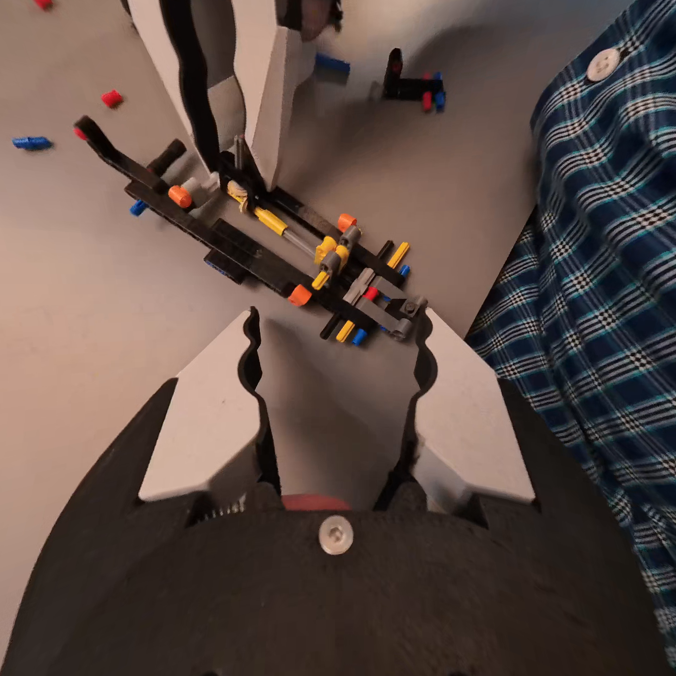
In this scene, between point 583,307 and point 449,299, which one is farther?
point 449,299

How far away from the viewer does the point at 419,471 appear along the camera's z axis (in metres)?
0.071

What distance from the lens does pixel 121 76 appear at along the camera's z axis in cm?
17.4

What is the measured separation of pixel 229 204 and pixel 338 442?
152 millimetres

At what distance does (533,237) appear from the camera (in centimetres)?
18.1

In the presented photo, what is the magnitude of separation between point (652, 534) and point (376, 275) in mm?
188

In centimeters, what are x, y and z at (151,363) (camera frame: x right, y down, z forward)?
(-10.2, 1.4, 15.5)

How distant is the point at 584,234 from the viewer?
0.428 ft

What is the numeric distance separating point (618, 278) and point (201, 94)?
8.20 inches

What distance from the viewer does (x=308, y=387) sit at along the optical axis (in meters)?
0.158

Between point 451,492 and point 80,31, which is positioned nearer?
point 451,492

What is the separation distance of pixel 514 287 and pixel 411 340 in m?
0.076

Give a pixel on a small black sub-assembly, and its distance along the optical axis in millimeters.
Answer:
(413, 86), 177 millimeters

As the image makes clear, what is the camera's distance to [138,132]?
17.0 cm

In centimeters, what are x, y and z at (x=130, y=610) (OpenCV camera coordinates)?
(-3.0, 3.9, 4.1)

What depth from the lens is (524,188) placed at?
18.1 centimetres

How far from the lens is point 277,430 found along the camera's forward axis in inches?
6.07
